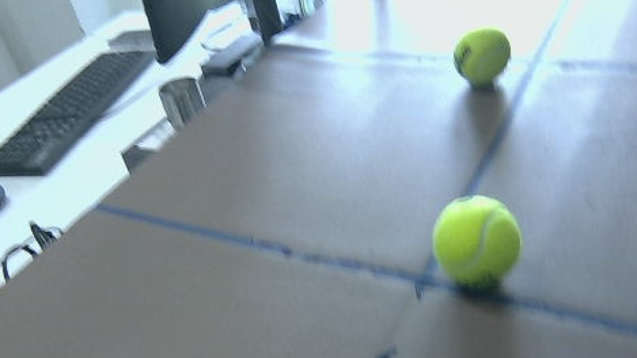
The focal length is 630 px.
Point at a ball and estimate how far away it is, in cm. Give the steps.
Pixel: (477, 236)
Opposite edges: (477, 195), (477, 288)
Apparent span = 288 - 195 = 93 px
True span ≈ 7.3 cm
Depth = focal length × true span / apparent span = 630 × 7.3 / 93 = 49.5 cm
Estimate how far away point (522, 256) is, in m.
0.536
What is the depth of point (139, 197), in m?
0.725
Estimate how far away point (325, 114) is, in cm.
79.9
